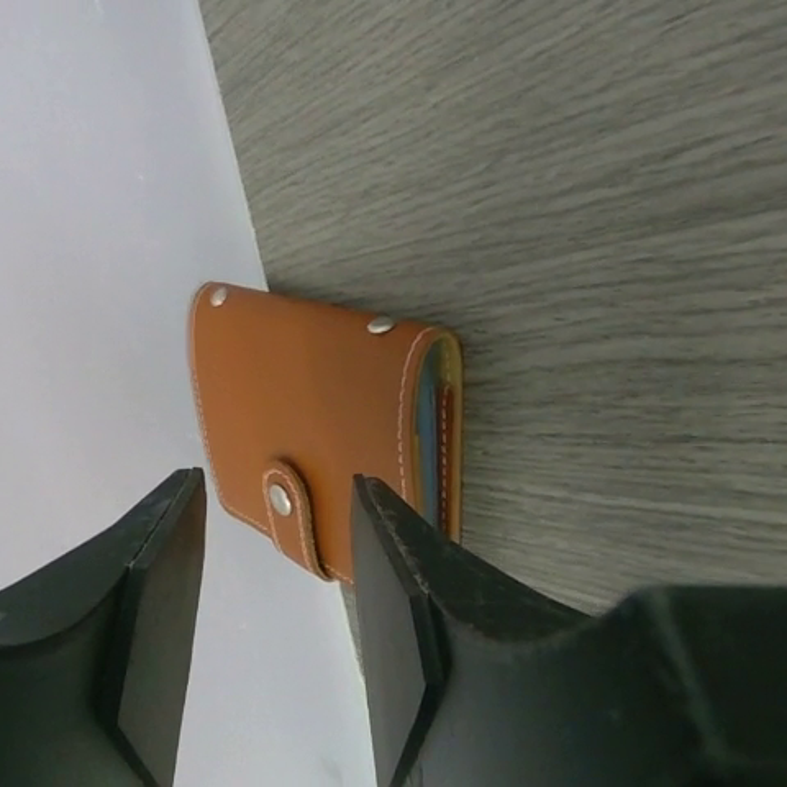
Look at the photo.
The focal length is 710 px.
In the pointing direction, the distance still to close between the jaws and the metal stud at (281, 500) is 0.030 m.
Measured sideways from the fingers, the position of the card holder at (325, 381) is 0.013 m to the right.
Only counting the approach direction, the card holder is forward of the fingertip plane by 0.040 m.
